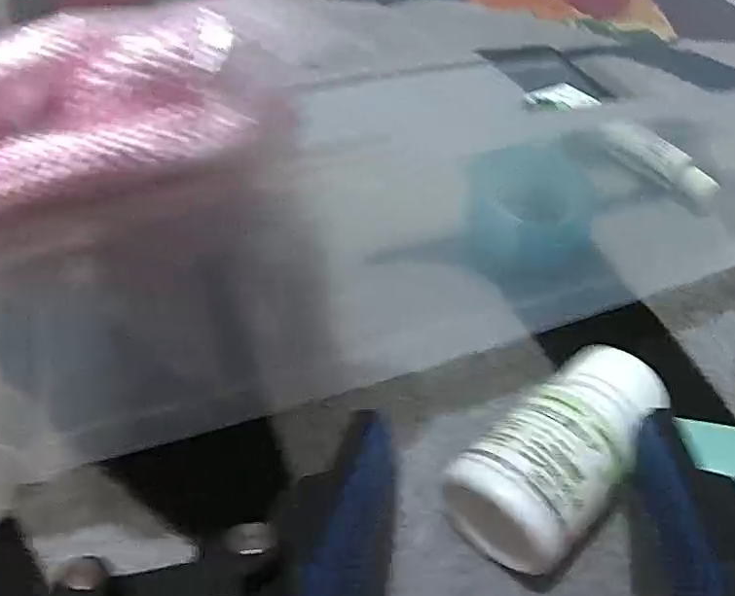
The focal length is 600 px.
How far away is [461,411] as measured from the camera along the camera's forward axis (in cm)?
14.6

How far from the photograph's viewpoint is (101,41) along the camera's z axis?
76 mm

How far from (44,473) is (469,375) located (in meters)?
0.116

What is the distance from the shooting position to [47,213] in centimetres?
7.6

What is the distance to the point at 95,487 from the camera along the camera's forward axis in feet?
0.444

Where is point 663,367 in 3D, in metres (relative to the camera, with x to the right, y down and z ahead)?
(0.080, 0.020, 0.149)

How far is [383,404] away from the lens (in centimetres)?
14.8

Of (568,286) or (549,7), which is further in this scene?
(549,7)

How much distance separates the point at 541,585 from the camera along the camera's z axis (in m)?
0.115

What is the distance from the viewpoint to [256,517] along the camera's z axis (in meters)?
0.131

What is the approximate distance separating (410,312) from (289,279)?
3.3 cm

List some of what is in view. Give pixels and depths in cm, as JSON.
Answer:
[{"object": "white pill bottle", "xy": [556, 458], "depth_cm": 10.5}]

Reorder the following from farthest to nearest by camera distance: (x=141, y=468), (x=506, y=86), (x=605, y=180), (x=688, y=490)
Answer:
(x=506, y=86), (x=141, y=468), (x=605, y=180), (x=688, y=490)

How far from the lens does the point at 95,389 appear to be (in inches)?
4.62

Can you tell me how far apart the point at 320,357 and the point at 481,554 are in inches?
2.23

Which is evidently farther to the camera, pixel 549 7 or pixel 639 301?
pixel 549 7

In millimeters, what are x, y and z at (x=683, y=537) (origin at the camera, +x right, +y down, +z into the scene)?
(45, 37, 75)

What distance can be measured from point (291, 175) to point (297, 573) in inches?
2.31
